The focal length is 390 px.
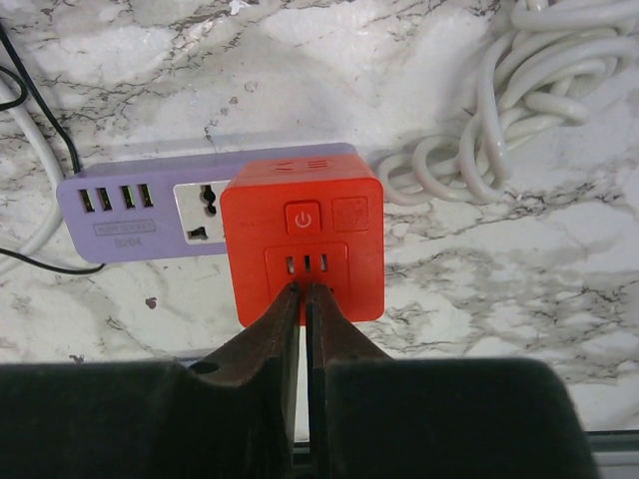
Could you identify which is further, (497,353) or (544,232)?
(497,353)

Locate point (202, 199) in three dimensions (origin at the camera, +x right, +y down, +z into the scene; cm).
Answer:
(-6.2, -2.2, 20.1)

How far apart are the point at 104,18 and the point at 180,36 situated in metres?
0.038

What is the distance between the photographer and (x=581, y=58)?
0.548 ft

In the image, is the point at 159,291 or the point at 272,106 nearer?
the point at 272,106

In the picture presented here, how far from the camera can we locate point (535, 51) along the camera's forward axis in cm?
17.9

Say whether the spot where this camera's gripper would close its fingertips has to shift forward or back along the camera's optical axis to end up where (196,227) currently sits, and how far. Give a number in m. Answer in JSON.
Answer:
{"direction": "forward", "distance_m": 0.058}

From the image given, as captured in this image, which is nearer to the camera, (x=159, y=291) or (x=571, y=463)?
(x=571, y=463)

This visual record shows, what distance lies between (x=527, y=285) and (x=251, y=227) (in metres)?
0.207

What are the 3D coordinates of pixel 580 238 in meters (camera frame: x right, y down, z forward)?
(0.166, -0.003, 0.249)

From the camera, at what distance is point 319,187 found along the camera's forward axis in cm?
14.0

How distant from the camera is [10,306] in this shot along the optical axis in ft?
0.861

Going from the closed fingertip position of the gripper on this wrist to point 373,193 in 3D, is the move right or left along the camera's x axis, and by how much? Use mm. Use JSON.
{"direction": "right", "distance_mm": 24}

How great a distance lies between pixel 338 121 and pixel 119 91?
4.69 inches

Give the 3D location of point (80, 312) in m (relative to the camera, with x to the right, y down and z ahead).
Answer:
(-0.166, 0.048, 0.265)

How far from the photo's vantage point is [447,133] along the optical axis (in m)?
0.220

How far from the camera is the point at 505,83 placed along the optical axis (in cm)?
19.1

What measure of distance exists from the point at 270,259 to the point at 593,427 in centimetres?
33.6

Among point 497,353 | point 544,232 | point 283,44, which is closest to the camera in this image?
point 283,44

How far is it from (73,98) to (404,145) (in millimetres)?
183

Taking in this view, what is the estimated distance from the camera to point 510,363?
0.034 m

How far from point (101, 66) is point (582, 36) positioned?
23.2cm

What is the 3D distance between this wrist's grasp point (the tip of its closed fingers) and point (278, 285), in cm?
1.2

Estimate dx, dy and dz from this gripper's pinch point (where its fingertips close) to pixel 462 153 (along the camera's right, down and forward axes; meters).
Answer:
(0.073, -0.062, 0.039)

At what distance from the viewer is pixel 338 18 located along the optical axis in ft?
0.641

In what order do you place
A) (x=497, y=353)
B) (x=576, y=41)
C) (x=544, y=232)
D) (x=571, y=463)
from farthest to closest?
1. (x=497, y=353)
2. (x=544, y=232)
3. (x=576, y=41)
4. (x=571, y=463)

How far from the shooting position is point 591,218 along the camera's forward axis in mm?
243
